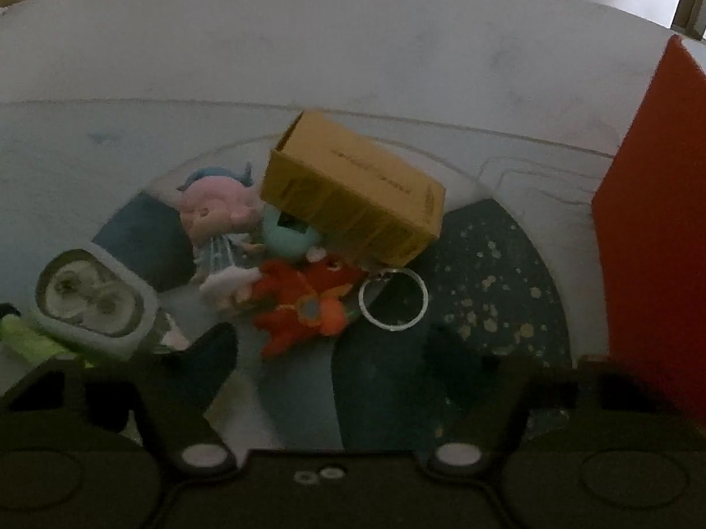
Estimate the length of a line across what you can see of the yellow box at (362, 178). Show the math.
True size ≈ 4.0 cm
Edge pixels: (331, 235), (380, 147)
Size in the image = sqrt((380 - 331)^2 + (235 - 147)^2) = 101 px
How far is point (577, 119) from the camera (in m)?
0.243
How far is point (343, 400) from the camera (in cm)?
15.2
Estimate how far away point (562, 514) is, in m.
0.040
